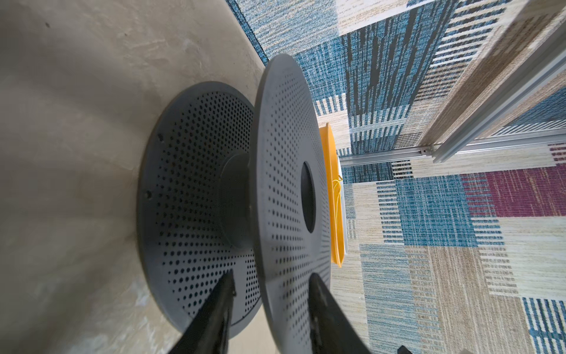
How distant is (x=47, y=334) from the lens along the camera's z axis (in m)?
0.067

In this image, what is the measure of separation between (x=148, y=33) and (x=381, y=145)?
2.434 feet

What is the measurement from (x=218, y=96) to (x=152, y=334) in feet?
0.493

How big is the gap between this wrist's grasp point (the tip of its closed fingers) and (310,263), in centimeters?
4.9

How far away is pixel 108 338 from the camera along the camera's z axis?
0.270ft

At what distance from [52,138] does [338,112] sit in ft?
1.660

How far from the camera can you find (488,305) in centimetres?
57.3

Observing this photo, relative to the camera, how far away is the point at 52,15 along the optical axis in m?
0.076

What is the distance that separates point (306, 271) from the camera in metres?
0.124

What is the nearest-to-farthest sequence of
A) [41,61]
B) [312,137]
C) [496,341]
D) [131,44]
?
[41,61], [131,44], [312,137], [496,341]

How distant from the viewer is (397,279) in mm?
671

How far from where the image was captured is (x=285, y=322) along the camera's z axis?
0.272ft

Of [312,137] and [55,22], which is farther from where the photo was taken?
[312,137]

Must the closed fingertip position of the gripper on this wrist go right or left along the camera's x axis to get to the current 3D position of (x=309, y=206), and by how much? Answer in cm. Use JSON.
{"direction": "right", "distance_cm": 3.5}

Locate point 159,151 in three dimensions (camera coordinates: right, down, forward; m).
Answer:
(-0.062, -0.010, 0.110)

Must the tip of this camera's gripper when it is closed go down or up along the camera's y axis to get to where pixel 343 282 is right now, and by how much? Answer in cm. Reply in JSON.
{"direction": "down", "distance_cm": 33.6}

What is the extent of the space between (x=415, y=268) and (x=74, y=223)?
2.796 ft

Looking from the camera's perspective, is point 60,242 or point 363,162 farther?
point 363,162

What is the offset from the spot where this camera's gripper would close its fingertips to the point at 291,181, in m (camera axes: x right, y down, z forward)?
(0.012, -0.045, 0.018)

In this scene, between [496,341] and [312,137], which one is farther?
[496,341]

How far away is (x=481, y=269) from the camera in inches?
23.34

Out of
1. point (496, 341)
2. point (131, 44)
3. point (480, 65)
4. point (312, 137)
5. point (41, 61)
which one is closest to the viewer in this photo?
point (41, 61)

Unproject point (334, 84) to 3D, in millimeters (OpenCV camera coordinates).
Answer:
(125, -161, 393)

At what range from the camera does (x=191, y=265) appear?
4.86 inches

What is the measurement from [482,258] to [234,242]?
0.819m

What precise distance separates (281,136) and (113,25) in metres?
0.096

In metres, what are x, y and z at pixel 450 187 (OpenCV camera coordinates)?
(0.602, 0.052, 0.663)
